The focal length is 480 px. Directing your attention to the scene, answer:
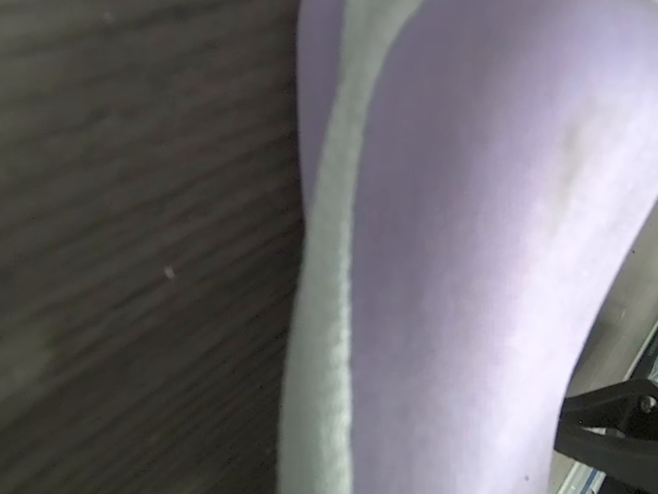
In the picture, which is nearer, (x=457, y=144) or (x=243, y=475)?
(x=457, y=144)

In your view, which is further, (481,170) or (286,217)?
(286,217)

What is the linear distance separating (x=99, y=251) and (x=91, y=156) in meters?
0.010

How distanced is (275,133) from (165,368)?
0.035 m

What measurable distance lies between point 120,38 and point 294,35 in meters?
0.022

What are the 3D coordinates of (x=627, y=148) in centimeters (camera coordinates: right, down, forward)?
(4.2, -1.3, 6.2)

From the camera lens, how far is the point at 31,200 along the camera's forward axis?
0.056 meters

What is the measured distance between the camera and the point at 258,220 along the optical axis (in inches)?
2.91

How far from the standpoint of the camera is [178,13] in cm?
6.0

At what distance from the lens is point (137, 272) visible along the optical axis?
0.213 ft

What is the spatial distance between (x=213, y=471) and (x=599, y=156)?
0.077 m

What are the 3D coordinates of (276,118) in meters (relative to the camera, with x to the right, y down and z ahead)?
(-0.007, -0.017, 0.070)

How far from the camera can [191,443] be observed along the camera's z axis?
0.261 feet

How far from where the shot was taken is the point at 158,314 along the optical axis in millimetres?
68

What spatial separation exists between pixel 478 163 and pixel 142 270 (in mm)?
44

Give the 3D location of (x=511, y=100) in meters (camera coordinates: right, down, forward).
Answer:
(0.022, -0.016, 0.055)

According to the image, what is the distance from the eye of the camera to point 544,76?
0.056m

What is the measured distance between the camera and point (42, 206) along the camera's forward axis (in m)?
0.056

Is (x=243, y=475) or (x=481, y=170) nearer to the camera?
(x=481, y=170)

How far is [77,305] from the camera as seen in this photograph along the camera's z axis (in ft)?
0.202

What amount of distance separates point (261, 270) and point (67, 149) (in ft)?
0.099
